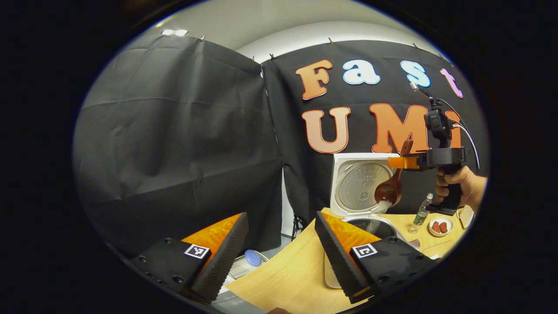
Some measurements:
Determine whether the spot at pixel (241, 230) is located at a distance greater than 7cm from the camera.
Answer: Yes
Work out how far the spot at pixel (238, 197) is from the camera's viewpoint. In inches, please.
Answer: 27.7in
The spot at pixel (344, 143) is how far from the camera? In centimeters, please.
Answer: 78.6cm
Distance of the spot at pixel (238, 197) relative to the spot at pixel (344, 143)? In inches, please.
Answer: 28.2in
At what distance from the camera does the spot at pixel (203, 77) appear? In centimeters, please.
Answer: 55.9cm
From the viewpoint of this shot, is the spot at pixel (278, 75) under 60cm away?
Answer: No
